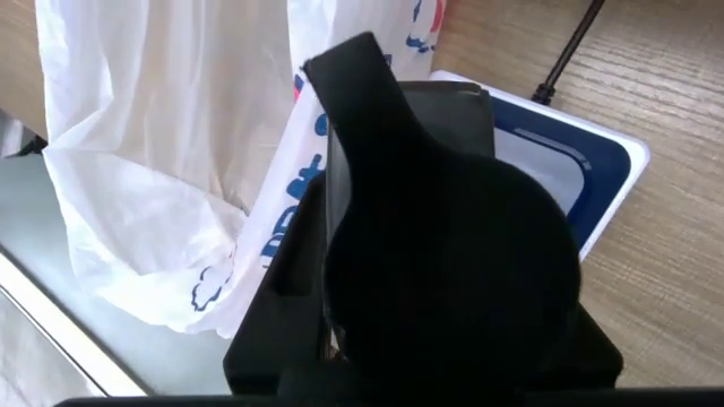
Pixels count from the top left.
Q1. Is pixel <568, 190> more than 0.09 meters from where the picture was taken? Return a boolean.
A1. true

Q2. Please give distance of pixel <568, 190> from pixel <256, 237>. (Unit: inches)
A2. My estimate is 5.1 inches.

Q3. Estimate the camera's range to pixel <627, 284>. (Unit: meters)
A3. About 0.197 meters from the camera.

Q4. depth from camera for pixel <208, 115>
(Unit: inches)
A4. 10.5 inches, roughly.

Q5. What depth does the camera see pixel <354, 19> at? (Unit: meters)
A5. The depth is 0.122 meters.

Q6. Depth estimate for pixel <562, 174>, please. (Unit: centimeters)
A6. 14.7 centimeters from the camera.

